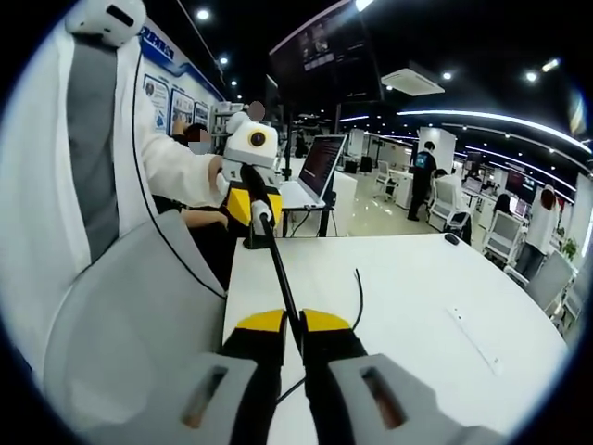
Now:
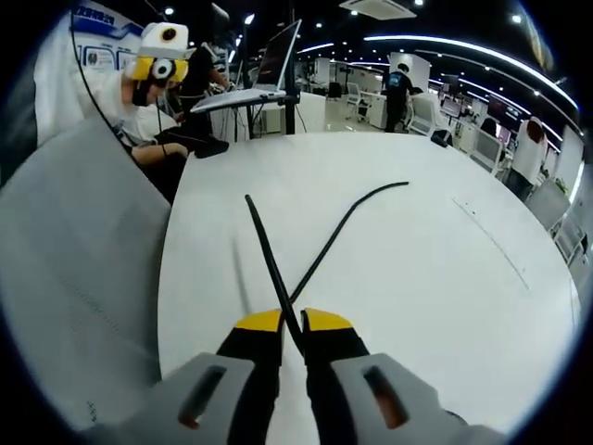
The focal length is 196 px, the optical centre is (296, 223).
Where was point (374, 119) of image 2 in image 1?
[400, 198]
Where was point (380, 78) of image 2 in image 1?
[409, 152]
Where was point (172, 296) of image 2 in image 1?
hidden
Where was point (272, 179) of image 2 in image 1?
[306, 285]
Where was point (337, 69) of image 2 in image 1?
[370, 142]
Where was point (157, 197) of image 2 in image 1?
[217, 283]
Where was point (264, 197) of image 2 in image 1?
[300, 301]
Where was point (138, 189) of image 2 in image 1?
[204, 277]
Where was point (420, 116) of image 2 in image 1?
[442, 199]
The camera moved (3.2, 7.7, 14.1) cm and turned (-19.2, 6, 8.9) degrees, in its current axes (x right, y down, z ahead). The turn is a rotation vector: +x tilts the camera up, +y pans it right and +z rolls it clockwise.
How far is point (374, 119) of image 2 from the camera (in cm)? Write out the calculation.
In image 1: (400, 198)
Lens distortion: too large to triangulate
Depth by eye ~ 348.6 cm
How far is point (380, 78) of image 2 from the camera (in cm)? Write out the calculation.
In image 1: (409, 152)
Lens distortion: too large to triangulate
Depth by eye ~ 403.7 cm
